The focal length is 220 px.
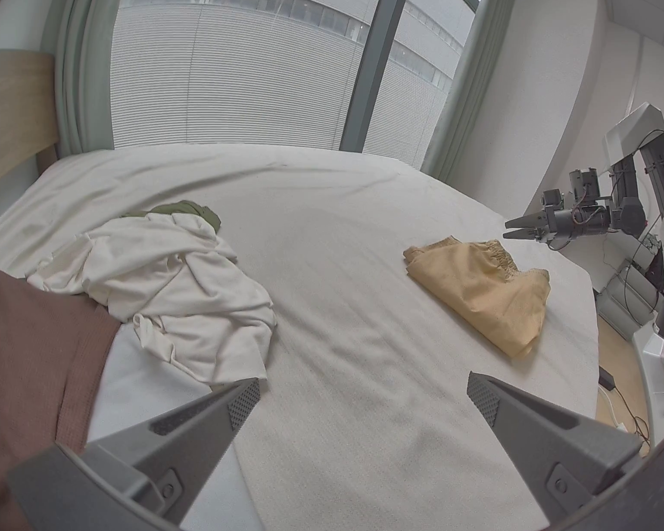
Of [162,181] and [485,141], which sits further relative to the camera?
[485,141]

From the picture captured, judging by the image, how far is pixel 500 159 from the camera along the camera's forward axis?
1435 mm

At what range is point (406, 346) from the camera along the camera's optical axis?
0.782ft

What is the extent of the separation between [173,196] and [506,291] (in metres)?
0.64

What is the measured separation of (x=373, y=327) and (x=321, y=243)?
17.5 cm

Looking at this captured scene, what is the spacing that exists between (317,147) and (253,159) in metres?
0.74

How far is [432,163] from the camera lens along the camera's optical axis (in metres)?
1.61

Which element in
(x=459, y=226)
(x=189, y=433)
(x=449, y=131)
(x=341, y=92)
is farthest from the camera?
(x=449, y=131)

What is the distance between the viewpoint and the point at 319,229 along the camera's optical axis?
408mm

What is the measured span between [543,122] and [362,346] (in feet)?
7.07

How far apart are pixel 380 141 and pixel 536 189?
4.322ft

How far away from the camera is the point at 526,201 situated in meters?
1.36

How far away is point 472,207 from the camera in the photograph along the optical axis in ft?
2.81

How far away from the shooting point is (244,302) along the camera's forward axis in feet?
0.70

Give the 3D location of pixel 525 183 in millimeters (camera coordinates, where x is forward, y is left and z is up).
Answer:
(1333, -1544, 680)

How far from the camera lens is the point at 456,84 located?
1.25 m

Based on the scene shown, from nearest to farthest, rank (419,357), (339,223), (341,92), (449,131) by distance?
(419,357) < (339,223) < (341,92) < (449,131)

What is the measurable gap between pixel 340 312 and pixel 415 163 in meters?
1.82

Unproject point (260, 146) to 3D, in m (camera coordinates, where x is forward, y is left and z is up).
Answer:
(0.957, 0.342, 0.553)

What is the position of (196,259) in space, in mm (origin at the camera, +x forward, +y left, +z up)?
(220, 144, 7)

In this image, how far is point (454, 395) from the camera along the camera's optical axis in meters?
0.19

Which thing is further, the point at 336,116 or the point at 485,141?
the point at 485,141

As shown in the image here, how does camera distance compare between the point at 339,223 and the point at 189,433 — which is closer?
the point at 189,433
